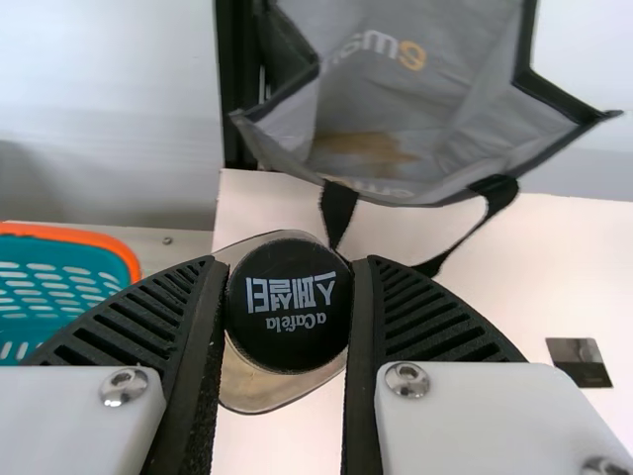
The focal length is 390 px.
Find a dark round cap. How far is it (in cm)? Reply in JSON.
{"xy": [289, 299], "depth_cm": 11.1}
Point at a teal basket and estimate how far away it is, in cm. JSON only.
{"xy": [51, 279], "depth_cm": 39.4}
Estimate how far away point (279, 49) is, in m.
0.31
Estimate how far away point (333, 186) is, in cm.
26.3
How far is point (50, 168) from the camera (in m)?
0.70
